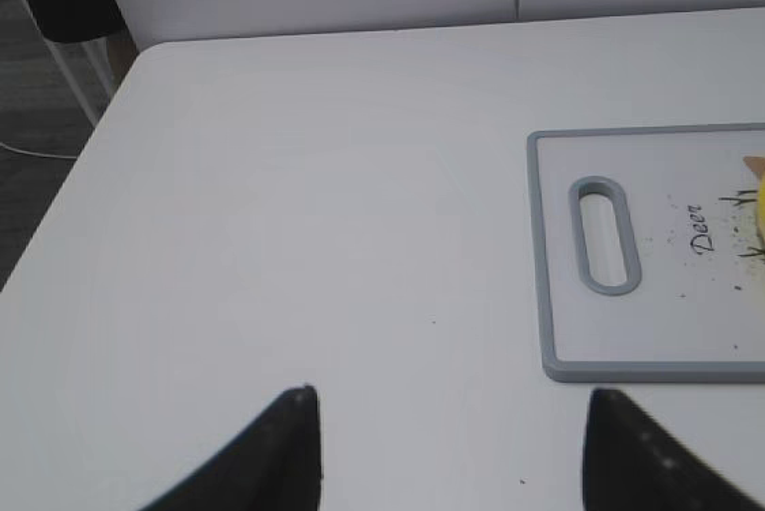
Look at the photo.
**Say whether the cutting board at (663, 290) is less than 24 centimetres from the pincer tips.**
No.

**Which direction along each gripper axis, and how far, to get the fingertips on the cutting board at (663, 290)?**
13.9 centimetres to the right / 9.4 centimetres down / 29.1 centimetres forward.

